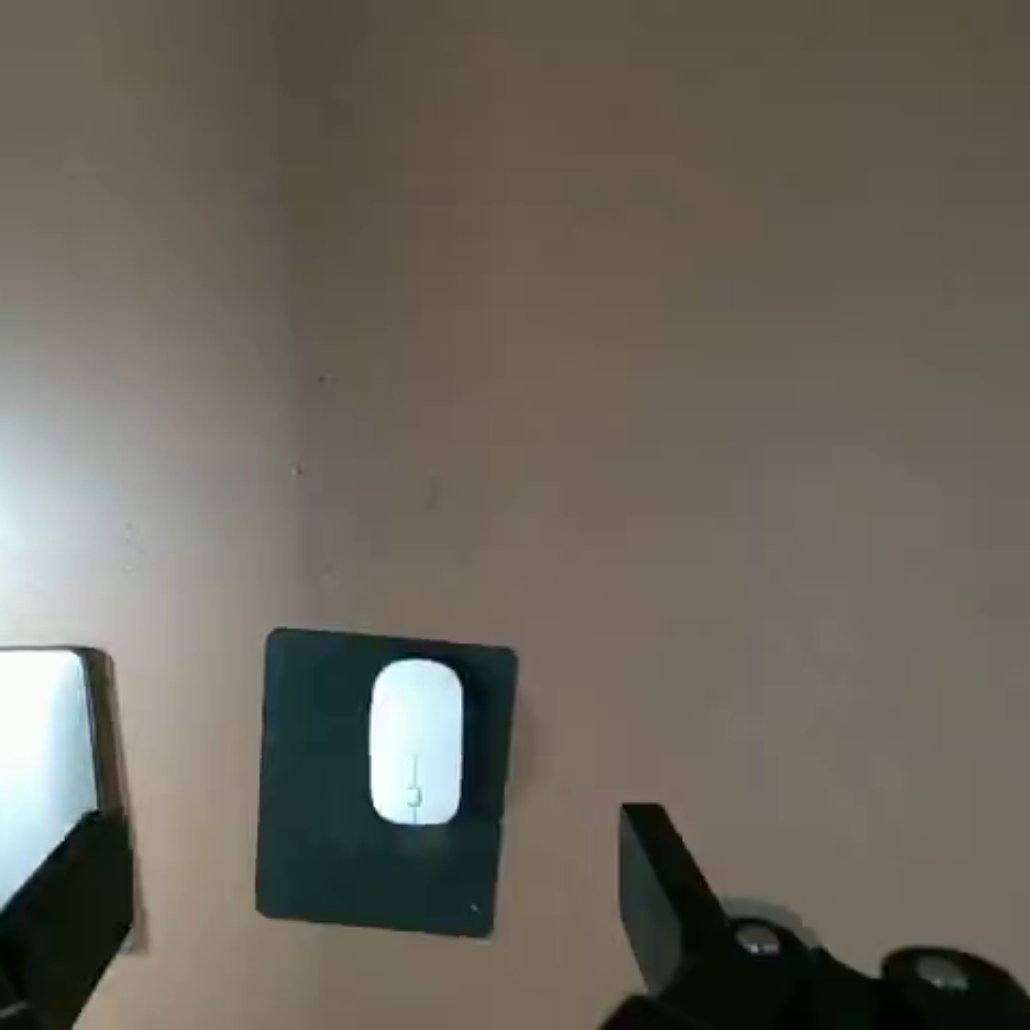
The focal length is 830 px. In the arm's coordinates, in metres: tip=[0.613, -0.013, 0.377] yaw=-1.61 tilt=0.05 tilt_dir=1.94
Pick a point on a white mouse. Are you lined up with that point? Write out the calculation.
White mouse: at (417, 692)
Where the gripper would land: (445, 525)
Gap right in the image: about -0.017 m
Gap up in the image: about -0.104 m
Image right, in the arm's axes = (cos(yaw), sin(yaw)) = (cos(-1.61), sin(-1.61)) = (-0.039, -0.999)
Image up, in the arm's axes = (-sin(yaw), cos(yaw)) = (0.999, -0.039)
Move = gap right * image right + gap up * image up = -0.017 * (-0.039, -0.999) + (-0.104) * (0.999, -0.039) = (-0.103, 0.021) m
New position = tip + move = (0.613, -0.013) + (-0.103, 0.021) = (0.510, 0.008) m
Distance to move = sqrt((-0.103)^2 + 0.021^2) = 0.105 m
Lined up (within 0.02 m)? 0.105 >= 0.02, so no
